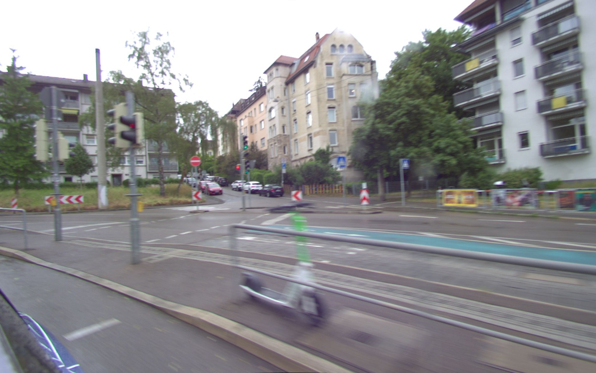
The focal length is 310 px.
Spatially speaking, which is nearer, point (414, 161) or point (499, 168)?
point (414, 161)

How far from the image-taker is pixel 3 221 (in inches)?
607

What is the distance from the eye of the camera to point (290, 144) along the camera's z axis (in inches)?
1998

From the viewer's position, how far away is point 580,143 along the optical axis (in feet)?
93.1

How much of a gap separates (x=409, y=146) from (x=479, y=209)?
33.5 feet

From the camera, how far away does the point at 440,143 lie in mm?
21402

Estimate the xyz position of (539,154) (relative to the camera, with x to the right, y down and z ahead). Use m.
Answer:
(20.46, -2.48, 25.71)

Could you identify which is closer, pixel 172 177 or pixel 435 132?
pixel 435 132

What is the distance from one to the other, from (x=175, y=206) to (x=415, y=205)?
19377 mm

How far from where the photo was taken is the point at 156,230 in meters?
11.4

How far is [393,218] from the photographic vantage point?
13.5 m

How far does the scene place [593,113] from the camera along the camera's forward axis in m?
22.7

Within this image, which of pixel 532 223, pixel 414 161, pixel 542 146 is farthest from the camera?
pixel 542 146

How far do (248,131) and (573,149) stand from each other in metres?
51.9

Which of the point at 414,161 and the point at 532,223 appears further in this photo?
the point at 414,161

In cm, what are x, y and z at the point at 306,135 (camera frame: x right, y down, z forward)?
(193, -721, 4620)

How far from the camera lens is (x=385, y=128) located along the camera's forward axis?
22.5 metres

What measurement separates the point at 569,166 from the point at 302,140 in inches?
1224

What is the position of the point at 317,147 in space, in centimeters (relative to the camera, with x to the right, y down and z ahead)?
(335, -515, 4371)

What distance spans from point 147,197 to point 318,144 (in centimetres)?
2273

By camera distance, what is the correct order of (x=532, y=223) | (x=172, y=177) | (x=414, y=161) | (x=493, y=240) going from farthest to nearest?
(x=172, y=177) > (x=414, y=161) > (x=532, y=223) > (x=493, y=240)

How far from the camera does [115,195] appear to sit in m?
30.7

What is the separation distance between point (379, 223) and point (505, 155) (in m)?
22.7
